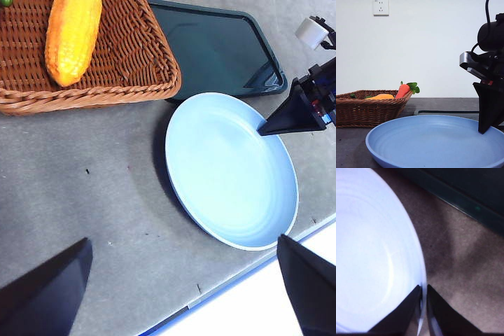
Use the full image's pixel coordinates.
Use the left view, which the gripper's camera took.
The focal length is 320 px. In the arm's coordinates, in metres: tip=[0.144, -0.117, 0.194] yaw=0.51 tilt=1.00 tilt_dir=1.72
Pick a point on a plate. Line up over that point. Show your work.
Plate: pixel (230, 175)
Where the gripper would land: (82, 308)
Offset right in the picture ≈ 0.157 m
Offset up in the picture ≈ 0.163 m
Picture right, in the arm's axes = (cos(yaw), sin(yaw)) = (cos(0.51), sin(0.51)) = (0.873, 0.488)
Picture up, in the arm's axes = (-sin(yaw), cos(yaw)) = (-0.488, 0.873)
Move = offset right × picture right + offset up × picture up = 0.157 × (0.873, 0.488) + 0.163 × (-0.488, 0.873) = (0.058, 0.219) m
Target = tip + move = (0.144, -0.117) + (0.058, 0.219) = (0.202, 0.102) m
Length of the move = √(0.058² + 0.219²) = 0.227 m
Lined up already (within 0.02 m)? 0.227 ≥ 0.02, so no
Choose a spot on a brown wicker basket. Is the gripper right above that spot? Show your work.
Brown wicker basket: pixel (132, 70)
Where the gripper would land: (82, 308)
Offset right in the picture ≈ 0.007 m
Offset up in the picture ≈ 0.242 m
Picture right, in the arm's axes = (cos(yaw), sin(yaw)) = (cos(0.51), sin(0.51)) = (0.873, 0.488)
Picture up, in the arm's axes = (-sin(yaw), cos(yaw)) = (-0.488, 0.873)
Move = offset right × picture right + offset up × picture up = 0.007 × (0.873, 0.488) + 0.242 × (-0.488, 0.873) = (-0.112, 0.215) m
Target = tip + move = (0.144, -0.117) + (-0.112, 0.215) = (0.032, 0.098) m
Length of the move = √((-0.112)² + 0.215²) = 0.242 m
Lined up (within 0.02 m)? 0.242 ≥ 0.02, so no
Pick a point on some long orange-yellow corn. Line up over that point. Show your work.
Long orange-yellow corn: pixel (73, 35)
Where the gripper would land: (82, 308)
Offset right in the picture ≈ -0.060 m
Offset up in the picture ≈ 0.218 m
Picture right, in the arm's axes = (cos(yaw), sin(yaw)) = (cos(0.51), sin(0.51)) = (0.873, 0.488)
Picture up, in the arm's axes = (-sin(yaw), cos(yaw)) = (-0.488, 0.873)
Move = offset right × picture right + offset up × picture up = -0.060 × (0.873, 0.488) + 0.218 × (-0.488, 0.873) = (-0.159, 0.161) m
Target = tip + move = (0.144, -0.117) + (-0.159, 0.161) = (-0.015, 0.044) m
Length of the move = √((-0.159)² + 0.161²) = 0.226 m
Lined up already (within 0.02 m)? 0.226 ≥ 0.02, so no
